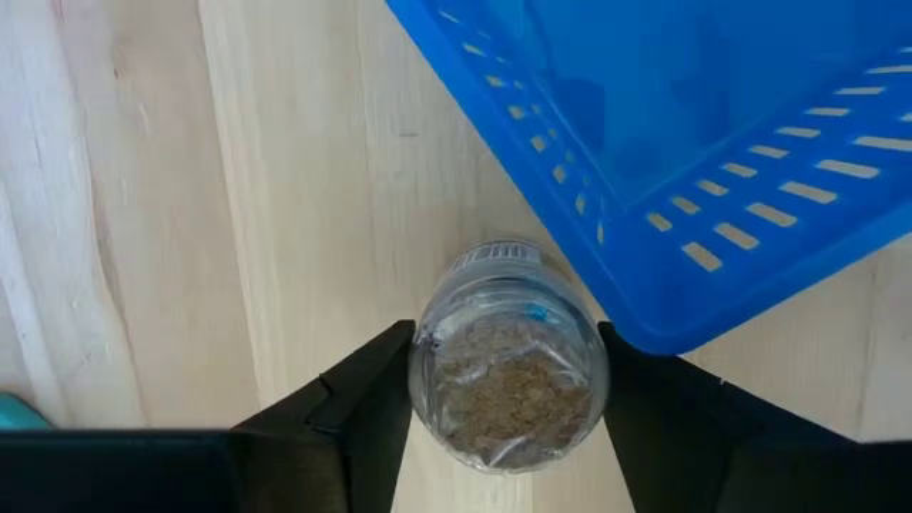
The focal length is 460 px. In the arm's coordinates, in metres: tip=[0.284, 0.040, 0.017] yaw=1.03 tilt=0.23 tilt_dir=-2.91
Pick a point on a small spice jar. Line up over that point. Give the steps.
Small spice jar: pixel (508, 358)
Going straight down, the gripper lands at: (503, 341)
Gap right in the picture ≈ 0.003 m
Gap up in the picture ≈ 0.008 m (as if seen from straight overhead; perspective puts the point's pixel below the landing spot)
Picture right, in the arm's axes = (cos(yaw), sin(yaw)) = (cos(1.03), sin(1.03)) = (0.515, 0.857)
Picture up, in the arm's axes = (-sin(yaw), cos(yaw)) = (-0.857, 0.515)
Move = gap right * picture right + gap up * picture up = 0.003 * (0.515, 0.857) + 0.008 * (-0.857, 0.515) = (-0.005, 0.007) m
Goal = tip + move = (0.284, 0.040) + (-0.005, 0.007) = (0.279, 0.047) m
Distance to move = sqrt((-0.005)^2 + 0.007^2) = 0.009 m
Already lined up (within 0.02 m)? 0.009 < 0.02, so yes
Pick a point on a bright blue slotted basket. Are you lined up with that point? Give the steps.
Bright blue slotted basket: pixel (691, 121)
Going straight down, the gripper lands at: (503, 341)
Gap right in the picture ≈ 0.046 m
Gap up in the picture ≈ 0.052 m
Picture right, in the arm's axes = (cos(yaw), sin(yaw)) = (cos(1.03), sin(1.03)) = (0.515, 0.857)
Picture up, in the arm's axes = (-sin(yaw), cos(yaw)) = (-0.857, 0.515)
Move = gap right * picture right + gap up * picture up = 0.046 * (0.515, 0.857) + 0.052 * (-0.857, 0.515) = (-0.021, 0.066) m
Goal = tip + move = (0.284, 0.040) + (-0.021, 0.066) = (0.263, 0.106) m
Distance to move = sqrt((-0.021)^2 + 0.066^2) = 0.069 m
Lined up (within 0.02 m)? 0.069 >= 0.02, so no
